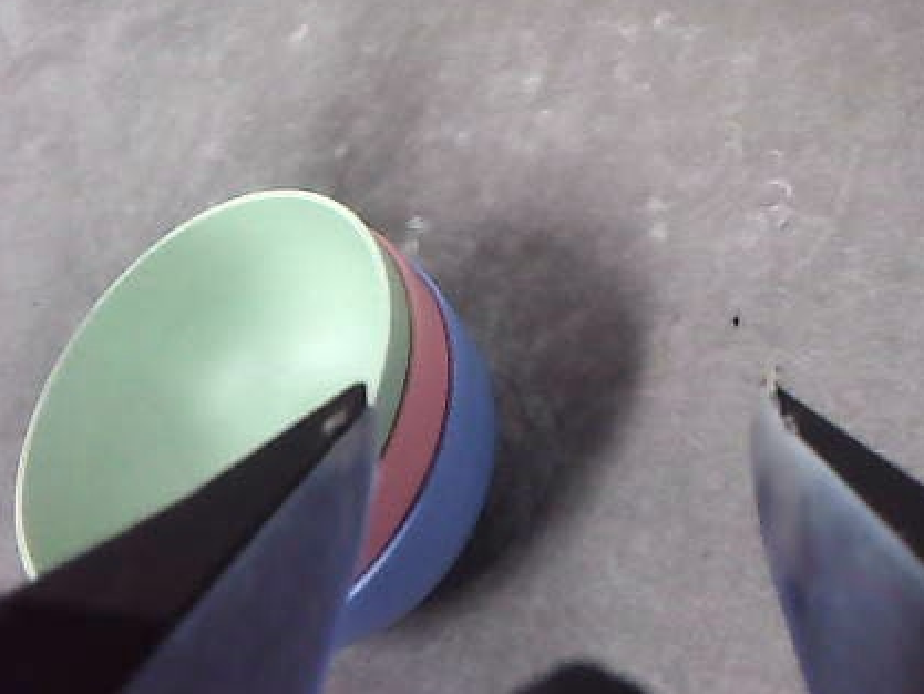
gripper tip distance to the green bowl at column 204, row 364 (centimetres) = 29.2
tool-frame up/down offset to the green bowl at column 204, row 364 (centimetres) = 11.8 down
